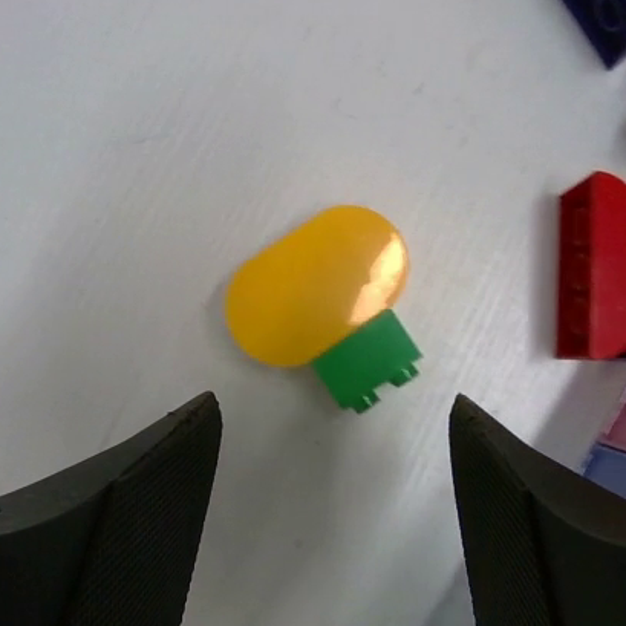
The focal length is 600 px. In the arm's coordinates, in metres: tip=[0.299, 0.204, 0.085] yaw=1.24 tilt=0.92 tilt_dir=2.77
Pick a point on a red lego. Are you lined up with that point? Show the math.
Red lego: at (603, 211)
Going straight down, the gripper lands at: (329, 398)
Offset right in the image ≈ 0.091 m
Offset up in the image ≈ 0.063 m
Image right, in the arm's axes = (cos(yaw), sin(yaw)) = (cos(1.24), sin(1.24)) = (0.325, 0.946)
Image up, in the arm's axes = (-sin(yaw), cos(yaw)) = (-0.946, 0.325)
Move = offset right × image right + offset up × image up = 0.091 × (0.325, 0.946) + 0.063 × (-0.946, 0.325) = (-0.030, 0.107) m
New position = tip + move = (0.299, 0.204) + (-0.030, 0.107) = (0.269, 0.311) m
Length of the move = √((-0.030)² + 0.107²) = 0.111 m
Lined up (within 0.02 m)? 0.111 ≥ 0.02, so no
